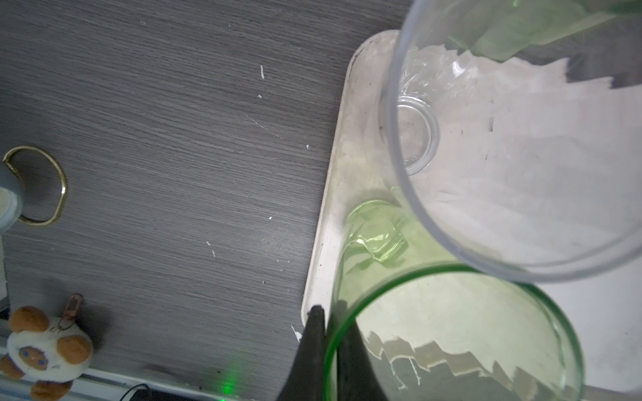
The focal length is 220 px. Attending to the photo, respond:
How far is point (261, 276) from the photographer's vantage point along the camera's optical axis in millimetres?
225

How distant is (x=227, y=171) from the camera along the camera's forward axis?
0.202 metres

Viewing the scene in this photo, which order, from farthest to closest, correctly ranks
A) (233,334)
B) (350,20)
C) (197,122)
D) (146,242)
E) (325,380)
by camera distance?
(233,334)
(146,242)
(197,122)
(350,20)
(325,380)

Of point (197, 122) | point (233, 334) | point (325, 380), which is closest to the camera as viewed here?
point (325, 380)

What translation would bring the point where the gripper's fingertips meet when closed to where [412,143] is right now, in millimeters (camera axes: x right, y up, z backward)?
(68, 87, -84)

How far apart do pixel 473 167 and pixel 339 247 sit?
0.127 metres

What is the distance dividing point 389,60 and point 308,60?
6.3cm

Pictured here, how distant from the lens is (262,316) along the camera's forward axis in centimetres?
23.6

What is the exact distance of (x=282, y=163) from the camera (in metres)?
0.199

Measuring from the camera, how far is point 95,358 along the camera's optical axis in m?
0.257

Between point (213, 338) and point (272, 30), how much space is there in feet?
0.946

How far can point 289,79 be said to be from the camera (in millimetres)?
183

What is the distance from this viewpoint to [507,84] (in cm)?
16.7

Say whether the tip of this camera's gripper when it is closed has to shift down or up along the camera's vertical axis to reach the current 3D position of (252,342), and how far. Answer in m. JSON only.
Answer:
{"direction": "down", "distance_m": 0.102}

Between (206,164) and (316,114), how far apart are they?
10.8 centimetres

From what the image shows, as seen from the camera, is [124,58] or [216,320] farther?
[216,320]

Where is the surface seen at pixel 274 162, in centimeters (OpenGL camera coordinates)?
(-4.7, 2.5, -19.9)

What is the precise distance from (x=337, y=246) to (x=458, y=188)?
0.371ft

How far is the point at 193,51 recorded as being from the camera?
0.594ft

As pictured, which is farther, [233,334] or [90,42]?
[233,334]

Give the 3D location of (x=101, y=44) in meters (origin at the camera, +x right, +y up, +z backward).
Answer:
(-0.185, 0.113, -0.183)

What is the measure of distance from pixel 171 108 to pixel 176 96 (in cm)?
1.1

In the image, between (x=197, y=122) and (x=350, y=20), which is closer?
(x=350, y=20)

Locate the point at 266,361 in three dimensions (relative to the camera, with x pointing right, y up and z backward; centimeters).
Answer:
(-6.7, -17.5, -24.8)

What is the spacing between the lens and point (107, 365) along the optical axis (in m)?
0.259

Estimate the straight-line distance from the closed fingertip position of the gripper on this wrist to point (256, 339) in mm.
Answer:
193

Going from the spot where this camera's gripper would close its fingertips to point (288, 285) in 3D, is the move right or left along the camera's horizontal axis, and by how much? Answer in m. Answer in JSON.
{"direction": "left", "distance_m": 0.039}
